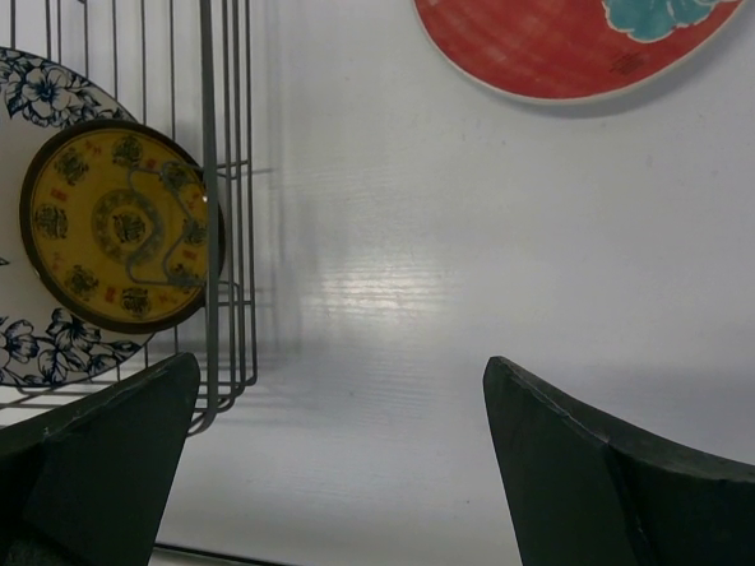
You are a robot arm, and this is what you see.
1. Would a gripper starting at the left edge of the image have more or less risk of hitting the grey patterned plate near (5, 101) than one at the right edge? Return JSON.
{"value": "more"}
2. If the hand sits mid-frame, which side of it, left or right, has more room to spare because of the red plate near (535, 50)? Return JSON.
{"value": "left"}
